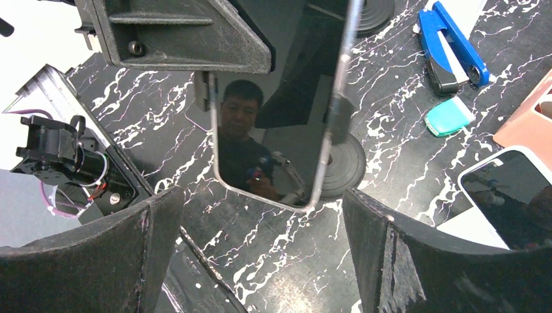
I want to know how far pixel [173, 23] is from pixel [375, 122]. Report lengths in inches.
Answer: 14.2 in.
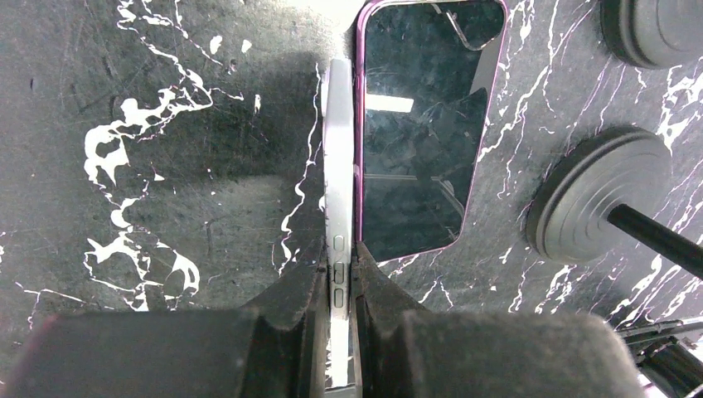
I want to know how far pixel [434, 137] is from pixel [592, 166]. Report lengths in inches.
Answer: 4.7 in.
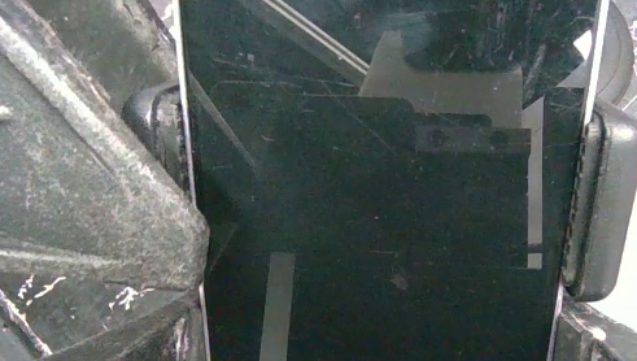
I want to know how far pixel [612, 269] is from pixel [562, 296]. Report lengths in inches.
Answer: 0.5 in.
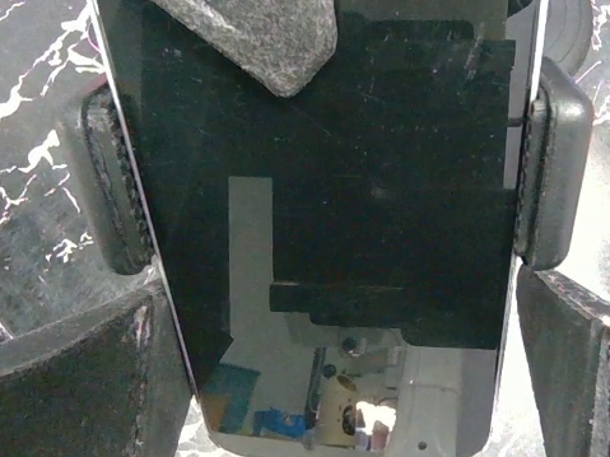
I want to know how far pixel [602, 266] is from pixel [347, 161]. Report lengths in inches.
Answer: 11.0 in.
